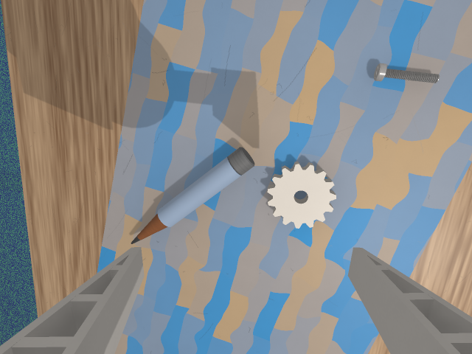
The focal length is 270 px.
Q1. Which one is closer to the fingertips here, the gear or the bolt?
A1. the gear

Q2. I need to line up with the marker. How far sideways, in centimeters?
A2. left by 3.2 cm

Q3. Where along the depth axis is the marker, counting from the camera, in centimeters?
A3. 21.3 cm

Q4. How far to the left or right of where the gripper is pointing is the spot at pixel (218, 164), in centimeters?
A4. left by 1.6 cm

